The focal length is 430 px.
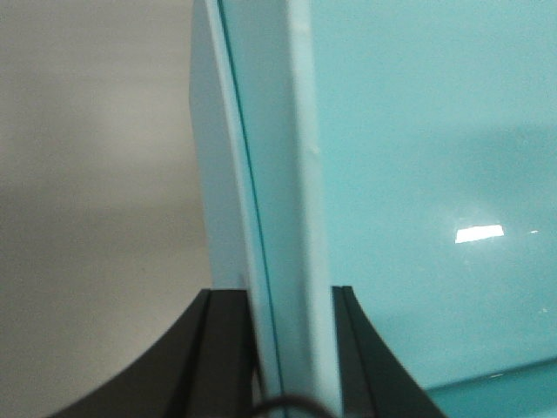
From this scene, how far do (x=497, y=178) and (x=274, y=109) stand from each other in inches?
6.70

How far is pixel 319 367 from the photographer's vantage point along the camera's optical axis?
7.1 cm

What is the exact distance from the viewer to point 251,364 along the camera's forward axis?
0.290 ft

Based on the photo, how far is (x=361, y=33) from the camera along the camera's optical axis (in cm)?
19.3

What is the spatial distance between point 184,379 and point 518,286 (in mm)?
202

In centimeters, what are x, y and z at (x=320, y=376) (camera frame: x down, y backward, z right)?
(3.0, -7.0, 0.8)

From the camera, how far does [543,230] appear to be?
0.225 m

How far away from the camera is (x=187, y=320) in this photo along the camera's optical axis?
3.57 inches

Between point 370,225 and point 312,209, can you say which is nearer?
point 312,209

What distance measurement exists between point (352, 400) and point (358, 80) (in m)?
0.152

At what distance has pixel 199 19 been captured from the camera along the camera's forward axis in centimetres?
14.9

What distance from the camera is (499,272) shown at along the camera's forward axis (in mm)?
215

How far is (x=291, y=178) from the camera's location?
8.3cm

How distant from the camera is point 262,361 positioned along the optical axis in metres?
0.089

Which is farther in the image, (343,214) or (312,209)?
(343,214)

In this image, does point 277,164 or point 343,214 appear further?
point 343,214

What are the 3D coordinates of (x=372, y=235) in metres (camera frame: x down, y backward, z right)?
(0.021, -0.197, 0.047)

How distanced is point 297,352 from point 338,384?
0.040 feet

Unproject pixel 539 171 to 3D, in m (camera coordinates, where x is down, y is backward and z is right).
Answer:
(-0.009, -0.227, 0.141)

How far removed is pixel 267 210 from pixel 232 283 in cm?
4.9

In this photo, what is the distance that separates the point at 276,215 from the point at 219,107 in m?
0.050
